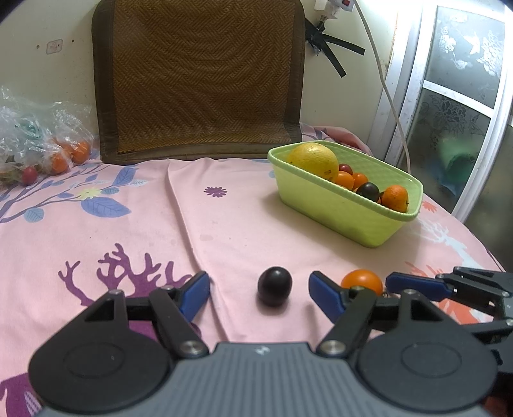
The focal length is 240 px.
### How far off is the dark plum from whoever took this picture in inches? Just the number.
5.7

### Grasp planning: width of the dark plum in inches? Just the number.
0.9

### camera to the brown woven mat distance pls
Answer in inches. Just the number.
13.2

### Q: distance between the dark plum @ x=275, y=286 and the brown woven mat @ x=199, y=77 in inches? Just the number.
13.9

